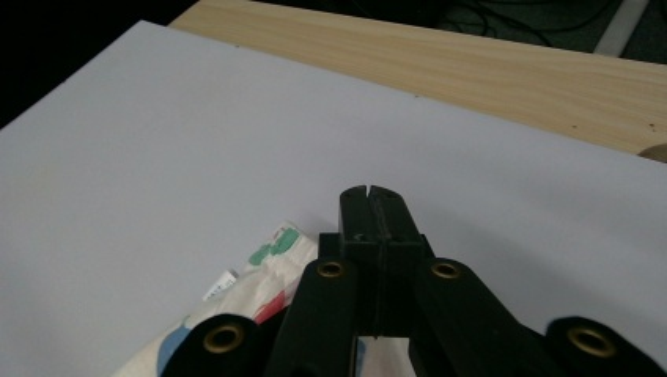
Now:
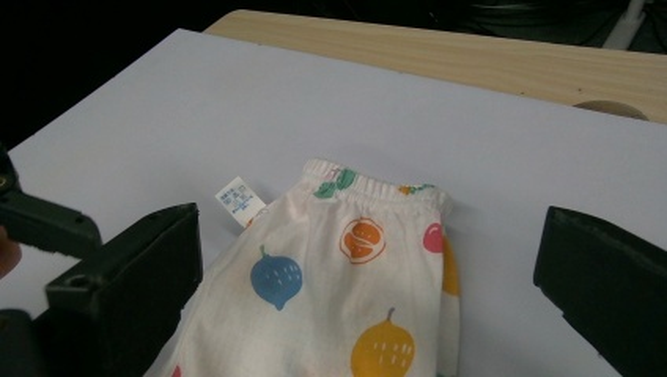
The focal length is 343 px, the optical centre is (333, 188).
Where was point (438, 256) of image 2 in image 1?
out of view
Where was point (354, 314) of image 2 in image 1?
out of view
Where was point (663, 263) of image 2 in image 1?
on the gripper
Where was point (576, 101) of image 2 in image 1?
[647, 145]
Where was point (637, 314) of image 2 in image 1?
on the gripper
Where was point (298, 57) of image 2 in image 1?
[284, 66]
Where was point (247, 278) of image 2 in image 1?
out of view
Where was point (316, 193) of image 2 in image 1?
hidden
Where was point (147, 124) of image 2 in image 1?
[100, 152]
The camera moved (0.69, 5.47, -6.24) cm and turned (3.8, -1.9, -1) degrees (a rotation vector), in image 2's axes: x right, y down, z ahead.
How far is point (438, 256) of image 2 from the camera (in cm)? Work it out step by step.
Match in image 1: out of view, so can't triangulate
Depth by eye ≈ 16.0 cm
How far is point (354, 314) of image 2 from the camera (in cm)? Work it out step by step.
Match in image 1: out of view, so can't triangulate
Depth by eye ≈ 17.3 cm
